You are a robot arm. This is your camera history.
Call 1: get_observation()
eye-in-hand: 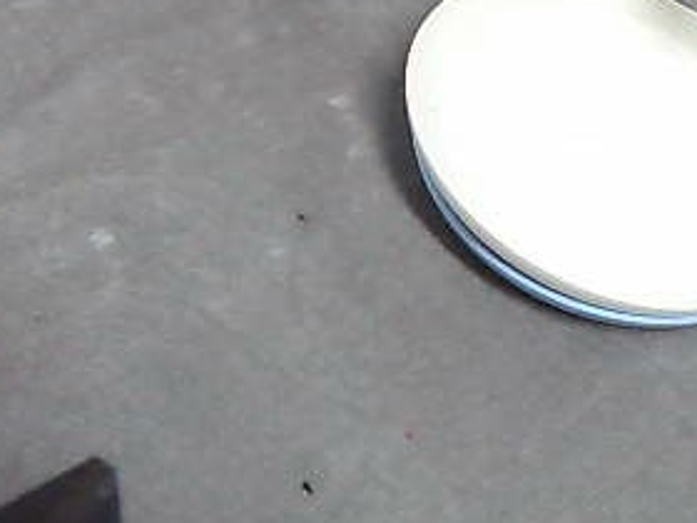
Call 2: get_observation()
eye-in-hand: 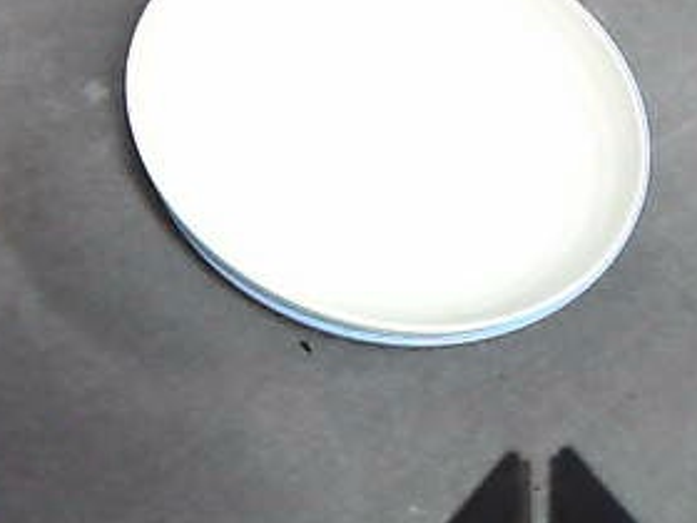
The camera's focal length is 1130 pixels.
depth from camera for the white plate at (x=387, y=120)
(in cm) Approximately 46.7 cm.
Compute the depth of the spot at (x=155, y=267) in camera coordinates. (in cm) Approximately 43.7 cm.
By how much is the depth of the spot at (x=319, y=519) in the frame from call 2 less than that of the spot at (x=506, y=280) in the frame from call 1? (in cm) 8.7 cm.
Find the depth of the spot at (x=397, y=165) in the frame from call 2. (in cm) Approximately 45.8 cm.
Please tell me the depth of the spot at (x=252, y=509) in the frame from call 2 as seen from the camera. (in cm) Approximately 39.8 cm.
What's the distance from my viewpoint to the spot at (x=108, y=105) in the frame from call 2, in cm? Approximately 46.9 cm.
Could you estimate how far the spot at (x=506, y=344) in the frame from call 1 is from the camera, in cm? Approximately 46.9 cm.
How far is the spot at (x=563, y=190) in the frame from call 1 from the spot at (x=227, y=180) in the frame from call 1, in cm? Approximately 14.8 cm.
